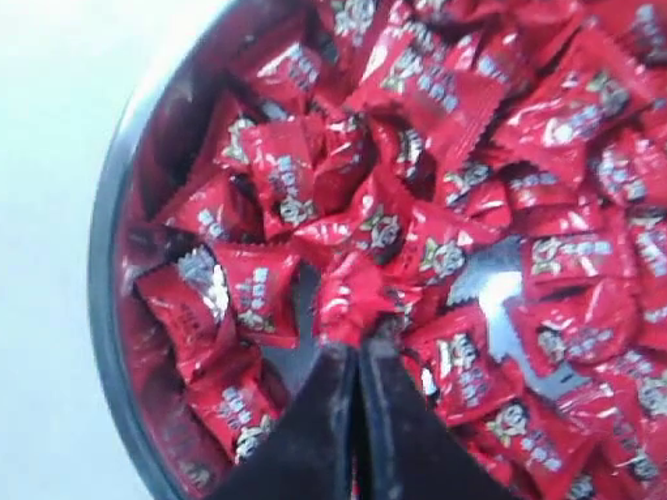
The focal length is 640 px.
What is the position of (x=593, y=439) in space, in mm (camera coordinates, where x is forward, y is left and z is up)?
(215, -86, -63)

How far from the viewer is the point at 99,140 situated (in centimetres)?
23.4

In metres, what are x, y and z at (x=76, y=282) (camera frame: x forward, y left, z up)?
(0.245, 0.095, -0.012)

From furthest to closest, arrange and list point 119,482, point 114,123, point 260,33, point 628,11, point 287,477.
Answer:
1. point 119,482
2. point 114,123
3. point 260,33
4. point 628,11
5. point 287,477

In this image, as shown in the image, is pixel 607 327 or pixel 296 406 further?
pixel 607 327

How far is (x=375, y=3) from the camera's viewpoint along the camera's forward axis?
0.631 feet

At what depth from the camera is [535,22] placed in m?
0.190

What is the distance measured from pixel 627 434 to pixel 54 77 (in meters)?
0.230

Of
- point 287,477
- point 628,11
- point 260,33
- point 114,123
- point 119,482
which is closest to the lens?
point 287,477

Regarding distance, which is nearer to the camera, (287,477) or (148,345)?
(287,477)

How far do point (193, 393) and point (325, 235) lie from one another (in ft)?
0.237

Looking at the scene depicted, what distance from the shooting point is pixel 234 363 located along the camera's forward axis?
22.3 centimetres

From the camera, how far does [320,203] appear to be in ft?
0.679

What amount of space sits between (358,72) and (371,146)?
24 mm

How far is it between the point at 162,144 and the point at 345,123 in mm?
58

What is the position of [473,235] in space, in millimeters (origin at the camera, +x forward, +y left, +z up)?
(200, -44, 5)

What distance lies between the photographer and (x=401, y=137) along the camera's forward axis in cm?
19.8

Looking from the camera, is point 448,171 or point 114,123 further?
point 114,123

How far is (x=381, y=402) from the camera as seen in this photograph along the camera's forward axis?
9.3 centimetres

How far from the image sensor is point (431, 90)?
19.1 centimetres

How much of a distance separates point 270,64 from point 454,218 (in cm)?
7.6

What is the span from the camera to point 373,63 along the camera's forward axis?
0.644 feet

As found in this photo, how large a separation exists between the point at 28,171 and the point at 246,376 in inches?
4.32
